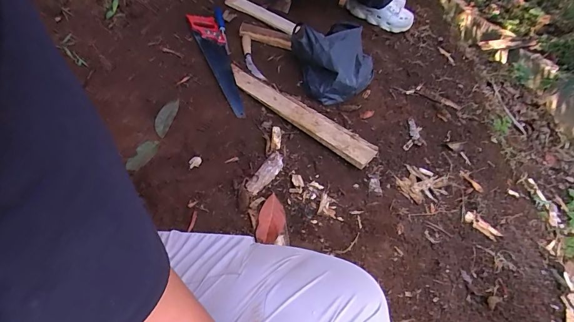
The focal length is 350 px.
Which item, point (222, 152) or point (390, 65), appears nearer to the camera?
point (222, 152)

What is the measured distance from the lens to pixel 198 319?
265 millimetres

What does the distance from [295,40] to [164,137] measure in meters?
0.55

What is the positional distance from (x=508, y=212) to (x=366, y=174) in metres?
0.42

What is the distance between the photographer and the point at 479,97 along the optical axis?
1.44 metres

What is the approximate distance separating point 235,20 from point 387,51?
0.56m

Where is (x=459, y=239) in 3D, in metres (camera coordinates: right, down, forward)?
(0.396, 0.181, 0.802)

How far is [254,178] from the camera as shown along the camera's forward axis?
79.2cm

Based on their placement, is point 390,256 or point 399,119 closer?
point 390,256

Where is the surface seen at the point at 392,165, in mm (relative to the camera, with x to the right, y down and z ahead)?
(268, 10, 886)

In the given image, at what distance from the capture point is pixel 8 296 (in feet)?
0.58

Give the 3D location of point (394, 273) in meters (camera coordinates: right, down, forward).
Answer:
(0.211, 0.221, 0.687)

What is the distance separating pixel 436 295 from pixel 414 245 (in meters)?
0.10

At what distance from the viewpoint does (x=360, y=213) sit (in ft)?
2.49

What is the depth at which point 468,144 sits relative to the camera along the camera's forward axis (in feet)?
3.43

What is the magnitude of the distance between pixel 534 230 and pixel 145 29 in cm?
126.5

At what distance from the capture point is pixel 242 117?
925mm

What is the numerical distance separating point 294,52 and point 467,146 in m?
0.60

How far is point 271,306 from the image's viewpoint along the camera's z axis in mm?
394

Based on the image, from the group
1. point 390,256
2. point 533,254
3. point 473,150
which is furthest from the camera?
point 473,150

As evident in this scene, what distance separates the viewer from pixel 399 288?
2.198ft

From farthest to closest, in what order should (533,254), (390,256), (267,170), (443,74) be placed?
(443,74), (533,254), (267,170), (390,256)

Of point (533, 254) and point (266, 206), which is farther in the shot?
point (533, 254)
